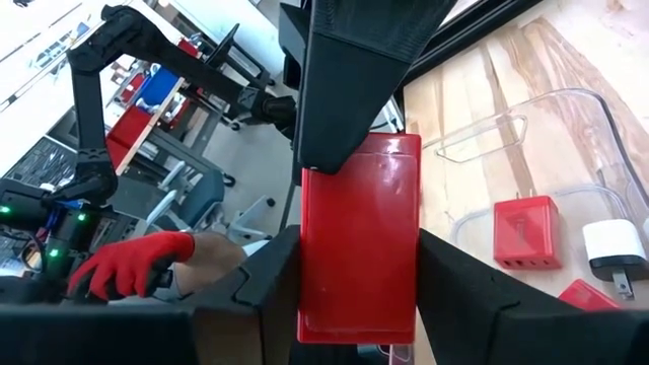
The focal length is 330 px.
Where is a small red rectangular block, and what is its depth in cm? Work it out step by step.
Position in the image: (525, 217)
Opposite edges: (527, 198), (527, 269)
Apparent size = 269 − 198 = 71 px
Real size ≈ 6.0 cm
Depth = focal length × real size ÷ apparent size = 330 × 6.0 ÷ 71 = 27.9 cm
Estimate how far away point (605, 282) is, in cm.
24.1
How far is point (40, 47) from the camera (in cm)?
342.6
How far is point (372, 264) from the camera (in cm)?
9.3
